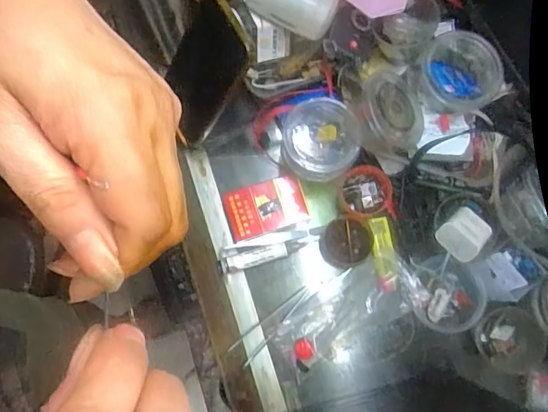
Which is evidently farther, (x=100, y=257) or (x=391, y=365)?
(x=391, y=365)

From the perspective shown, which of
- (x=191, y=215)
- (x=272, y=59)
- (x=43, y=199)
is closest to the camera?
(x=43, y=199)

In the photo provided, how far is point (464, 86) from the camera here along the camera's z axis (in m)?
0.481

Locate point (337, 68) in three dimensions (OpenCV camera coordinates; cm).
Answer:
(7.0, -15.0, 52.7)

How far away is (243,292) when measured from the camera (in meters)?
0.550

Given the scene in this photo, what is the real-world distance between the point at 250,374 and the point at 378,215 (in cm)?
22.6

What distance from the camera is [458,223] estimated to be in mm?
480

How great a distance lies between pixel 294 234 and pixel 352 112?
14.8 cm

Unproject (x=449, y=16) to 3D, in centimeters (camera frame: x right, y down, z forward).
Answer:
(19.3, -20.7, 52.8)

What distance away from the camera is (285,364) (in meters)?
0.524

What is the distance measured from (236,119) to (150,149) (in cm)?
39.9

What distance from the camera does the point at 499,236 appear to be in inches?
19.81

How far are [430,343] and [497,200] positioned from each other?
0.589ft

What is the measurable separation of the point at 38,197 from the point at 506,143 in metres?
0.469

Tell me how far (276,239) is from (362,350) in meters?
0.164

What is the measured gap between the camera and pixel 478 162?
0.517 metres

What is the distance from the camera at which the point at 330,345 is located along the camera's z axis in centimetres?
52.0

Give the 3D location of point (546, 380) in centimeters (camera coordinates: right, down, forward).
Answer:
(27.8, 17.8, 49.0)

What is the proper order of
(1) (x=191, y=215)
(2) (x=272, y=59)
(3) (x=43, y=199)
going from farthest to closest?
1. (1) (x=191, y=215)
2. (2) (x=272, y=59)
3. (3) (x=43, y=199)

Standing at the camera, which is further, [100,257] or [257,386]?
[257,386]

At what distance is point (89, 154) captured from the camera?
169mm

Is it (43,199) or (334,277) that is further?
(334,277)

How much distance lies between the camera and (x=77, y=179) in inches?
6.88
